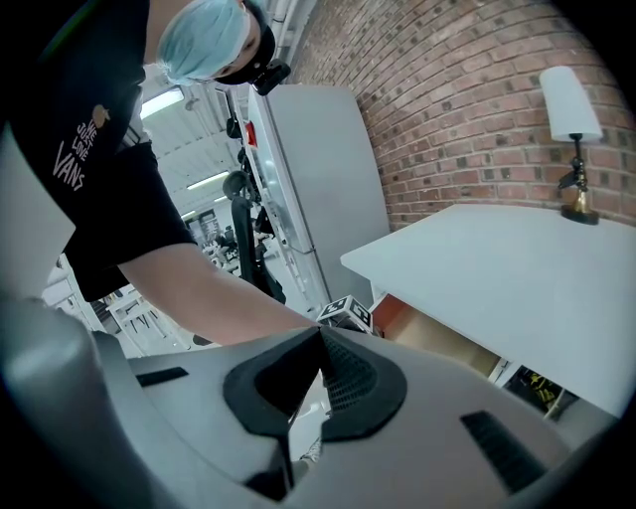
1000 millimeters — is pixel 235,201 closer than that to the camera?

Yes.

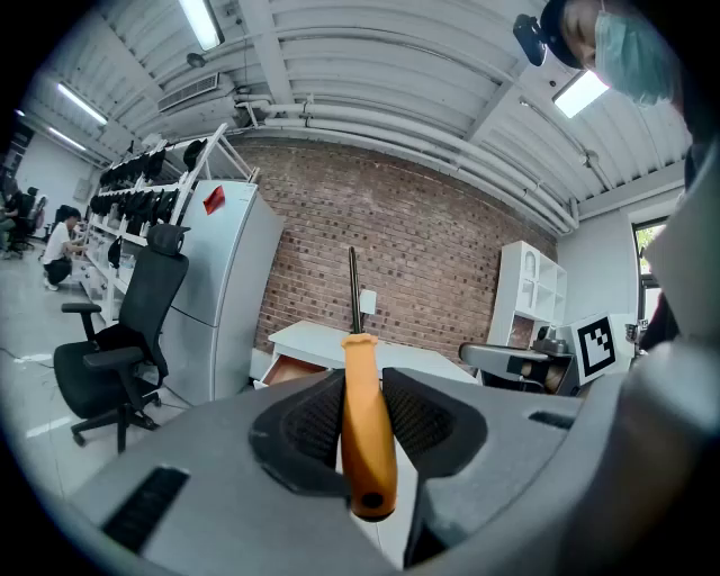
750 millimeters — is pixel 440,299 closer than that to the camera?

No.

